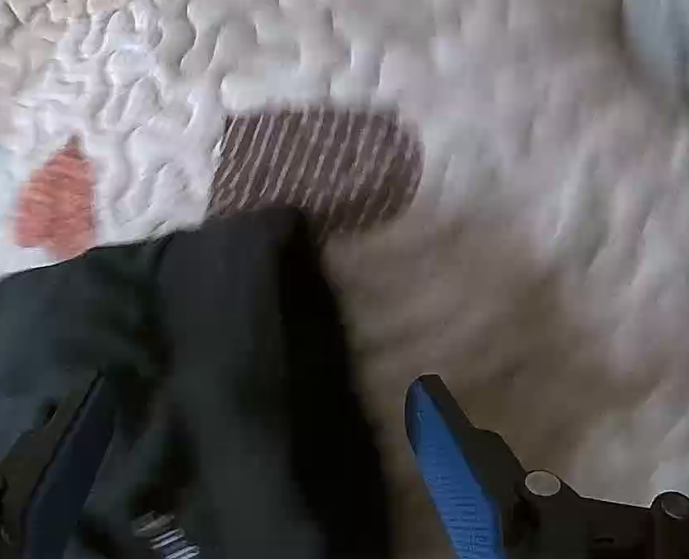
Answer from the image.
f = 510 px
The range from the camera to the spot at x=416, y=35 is 5.7 inches.
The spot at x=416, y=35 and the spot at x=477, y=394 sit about 4.3 inches from each other.
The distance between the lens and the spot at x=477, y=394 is 5.3 inches.
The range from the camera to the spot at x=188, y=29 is 6.8 inches.
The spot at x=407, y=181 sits 5.7 inches from the camera.
